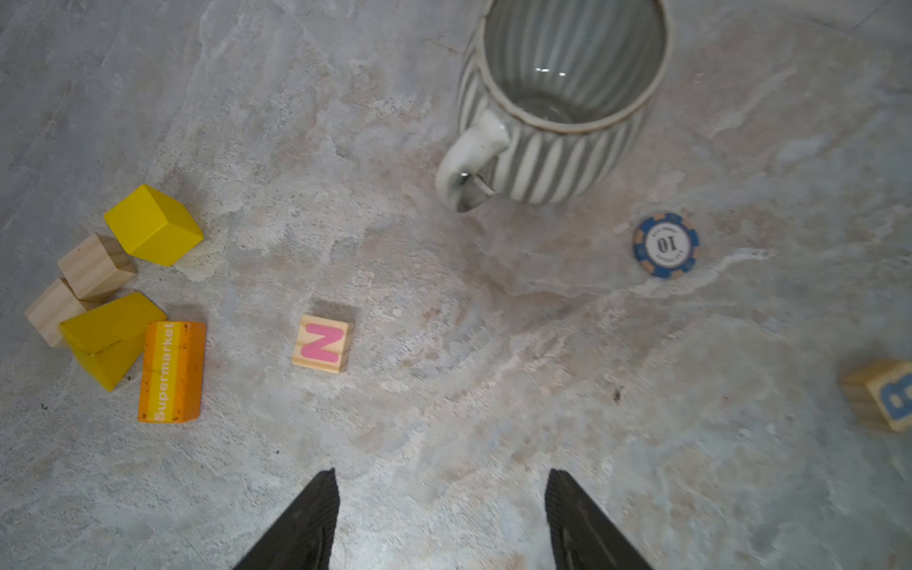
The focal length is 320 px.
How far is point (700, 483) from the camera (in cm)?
19.4
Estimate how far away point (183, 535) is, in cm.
20.1
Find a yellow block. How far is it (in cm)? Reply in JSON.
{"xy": [153, 226], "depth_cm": 19.3}
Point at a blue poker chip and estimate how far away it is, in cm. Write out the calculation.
Pixel: (666, 240)
Edge pixels: (642, 222), (690, 269)
Span in pixels = sqrt((690 - 642)^2 + (269 - 222)^2) = 67 px
Real span: about 4.1 cm
Depth = focal length * real span / span in pixels = 320 * 4.1 / 67 = 19.6 cm
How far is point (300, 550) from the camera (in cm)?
6.8
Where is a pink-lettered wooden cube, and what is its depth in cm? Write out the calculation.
Pixel: (324, 337)
Edge pixels: (297, 339), (348, 349)
Span in pixels = sqrt((348 - 297)^2 + (349 - 339)^2) = 52 px
Real span: about 3.2 cm
Depth = focal length * real span / span in pixels = 320 * 3.2 / 52 = 19.7 cm
